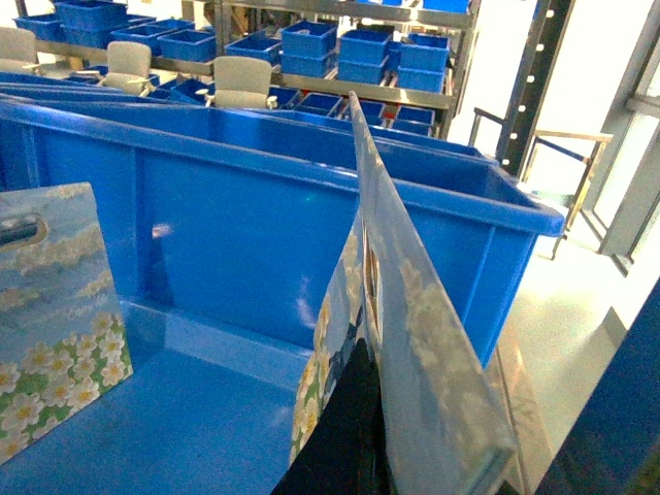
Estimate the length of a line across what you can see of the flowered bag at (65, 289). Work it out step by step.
True span ≈ 15.7 cm
Opposite edges: (65, 419), (66, 186)
Span in pixels = √((66 - 65)² + (419 - 186)²) = 233 px
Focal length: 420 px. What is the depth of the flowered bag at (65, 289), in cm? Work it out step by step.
Depth = focal length × true span / span in pixels = 420 × 15.7 / 233 = 28.3 cm
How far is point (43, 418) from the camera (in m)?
0.265
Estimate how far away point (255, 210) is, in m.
0.329
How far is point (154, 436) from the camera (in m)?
0.281
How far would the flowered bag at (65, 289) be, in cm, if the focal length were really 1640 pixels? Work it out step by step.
Depth = focal length × true span / span in pixels = 1640 × 15.7 / 233 = 110.5 cm
